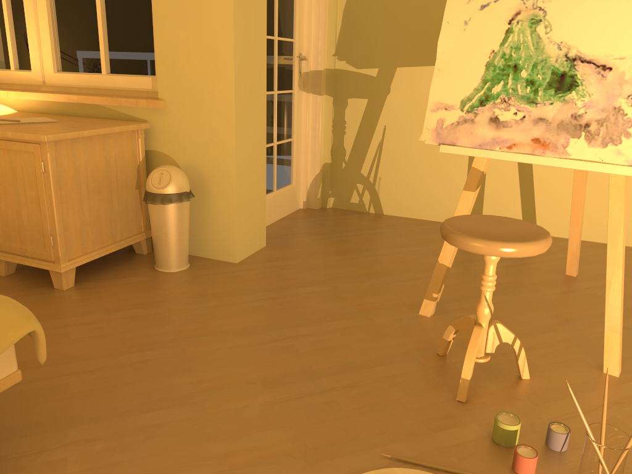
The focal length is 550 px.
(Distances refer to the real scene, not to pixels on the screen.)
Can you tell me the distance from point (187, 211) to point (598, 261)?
234cm

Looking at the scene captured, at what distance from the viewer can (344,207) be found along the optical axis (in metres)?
4.16

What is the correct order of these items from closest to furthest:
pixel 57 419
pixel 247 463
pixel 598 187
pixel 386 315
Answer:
pixel 247 463
pixel 57 419
pixel 386 315
pixel 598 187

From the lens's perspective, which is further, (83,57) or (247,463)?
(83,57)

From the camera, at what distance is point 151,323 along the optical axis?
7.40 feet

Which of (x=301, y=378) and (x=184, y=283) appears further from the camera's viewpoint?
(x=184, y=283)

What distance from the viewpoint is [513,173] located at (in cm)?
363

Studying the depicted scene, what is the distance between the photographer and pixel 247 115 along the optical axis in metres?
2.85

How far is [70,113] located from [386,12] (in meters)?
2.11

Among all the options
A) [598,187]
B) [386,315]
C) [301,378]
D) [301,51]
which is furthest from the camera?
[301,51]

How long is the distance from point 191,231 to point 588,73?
6.74 ft

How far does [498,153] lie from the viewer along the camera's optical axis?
83.1 inches

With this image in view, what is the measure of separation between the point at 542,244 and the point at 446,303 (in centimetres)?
94

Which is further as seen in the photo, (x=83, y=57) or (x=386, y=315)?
(x=83, y=57)

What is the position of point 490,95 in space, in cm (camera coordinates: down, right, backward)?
(-55, 68, -214)

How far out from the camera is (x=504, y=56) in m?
2.11

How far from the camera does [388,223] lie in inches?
150

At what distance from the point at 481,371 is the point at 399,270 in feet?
3.34

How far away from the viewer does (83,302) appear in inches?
95.9

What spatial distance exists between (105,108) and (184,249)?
3.08ft

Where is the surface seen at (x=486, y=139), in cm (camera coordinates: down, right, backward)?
(-38, 67, -215)

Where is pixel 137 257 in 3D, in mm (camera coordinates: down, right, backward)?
(113, -981, -3004)

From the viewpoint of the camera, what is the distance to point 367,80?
3838 millimetres
